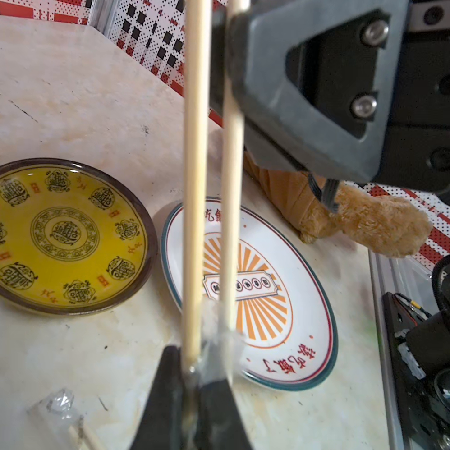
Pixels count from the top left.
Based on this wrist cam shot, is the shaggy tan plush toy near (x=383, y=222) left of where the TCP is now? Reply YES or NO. NO
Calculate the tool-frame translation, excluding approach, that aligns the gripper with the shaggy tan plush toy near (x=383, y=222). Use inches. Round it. 9 inches right, 4 inches down
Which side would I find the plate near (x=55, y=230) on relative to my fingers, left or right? left
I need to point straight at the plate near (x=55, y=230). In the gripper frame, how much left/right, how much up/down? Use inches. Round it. 4 inches left, 2 inches down
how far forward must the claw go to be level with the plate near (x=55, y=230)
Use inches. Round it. 6 inches
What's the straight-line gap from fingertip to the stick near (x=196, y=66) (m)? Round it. 0.08 metres
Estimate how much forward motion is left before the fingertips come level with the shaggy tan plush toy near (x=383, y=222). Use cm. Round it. 25 centimetres
